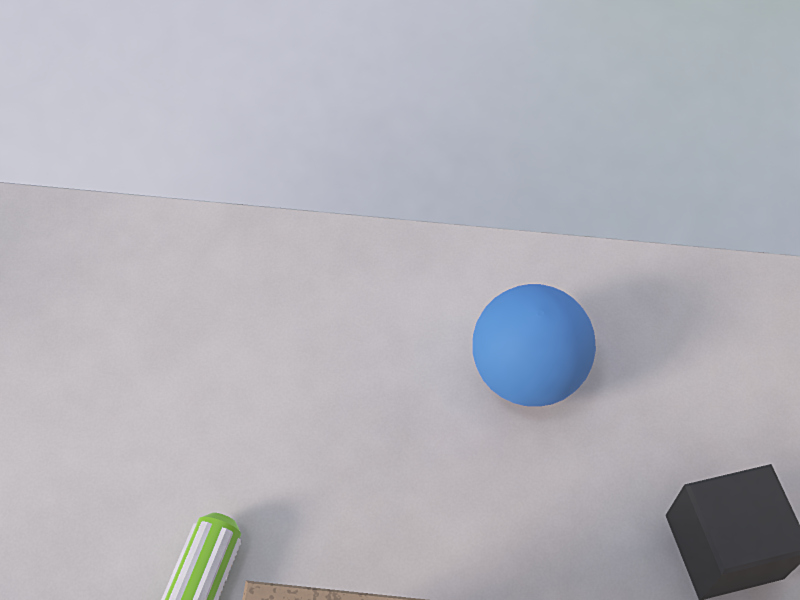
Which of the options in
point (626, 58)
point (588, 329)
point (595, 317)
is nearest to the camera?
point (588, 329)

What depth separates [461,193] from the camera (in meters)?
1.305

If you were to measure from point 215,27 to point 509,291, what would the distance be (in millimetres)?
1205

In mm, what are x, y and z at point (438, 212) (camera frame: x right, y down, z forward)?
(48, -109, 1289)

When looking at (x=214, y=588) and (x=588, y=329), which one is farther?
(x=588, y=329)

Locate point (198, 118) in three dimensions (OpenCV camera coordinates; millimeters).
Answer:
(-266, -240, 1370)

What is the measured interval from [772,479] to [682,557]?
0.132 ft

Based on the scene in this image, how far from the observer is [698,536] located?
32.4 cm

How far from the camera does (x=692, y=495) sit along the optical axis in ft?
1.065

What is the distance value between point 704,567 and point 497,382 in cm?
8.8

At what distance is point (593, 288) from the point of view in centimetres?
40.1

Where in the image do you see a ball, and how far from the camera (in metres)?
(534, 345), 0.341 metres

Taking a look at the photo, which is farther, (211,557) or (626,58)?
(626,58)

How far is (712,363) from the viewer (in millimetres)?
383

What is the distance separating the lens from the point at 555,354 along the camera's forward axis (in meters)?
0.342

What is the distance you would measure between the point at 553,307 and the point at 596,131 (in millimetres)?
1060

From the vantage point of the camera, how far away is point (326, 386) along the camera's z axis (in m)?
0.378

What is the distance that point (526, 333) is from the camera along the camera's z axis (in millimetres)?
342
